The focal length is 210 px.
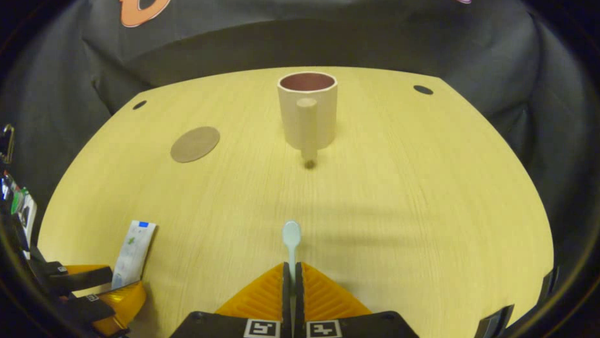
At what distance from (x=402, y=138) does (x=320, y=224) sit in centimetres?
20.9

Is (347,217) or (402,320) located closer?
(402,320)

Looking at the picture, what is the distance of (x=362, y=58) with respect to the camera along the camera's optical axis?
1.687 ft

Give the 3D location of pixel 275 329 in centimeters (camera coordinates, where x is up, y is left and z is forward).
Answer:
(-6.9, 0.9, 5.8)

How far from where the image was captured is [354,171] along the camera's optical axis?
0.868ft

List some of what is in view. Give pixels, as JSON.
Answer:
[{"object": "toothbrush", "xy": [291, 240]}]

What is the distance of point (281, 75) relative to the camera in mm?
515

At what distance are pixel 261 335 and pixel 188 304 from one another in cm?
16.0

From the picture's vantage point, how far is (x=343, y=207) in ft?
0.75

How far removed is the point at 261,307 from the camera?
0.08 metres

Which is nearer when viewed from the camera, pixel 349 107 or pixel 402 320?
pixel 402 320

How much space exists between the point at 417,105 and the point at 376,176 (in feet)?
0.86

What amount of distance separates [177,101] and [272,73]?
27.0cm

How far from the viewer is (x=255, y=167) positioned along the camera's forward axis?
27.9cm

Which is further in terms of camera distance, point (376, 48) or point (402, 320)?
point (376, 48)

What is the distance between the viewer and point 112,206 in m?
0.24

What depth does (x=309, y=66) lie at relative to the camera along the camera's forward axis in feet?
1.82

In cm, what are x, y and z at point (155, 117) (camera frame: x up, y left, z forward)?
(15.6, 35.0, 42.5)
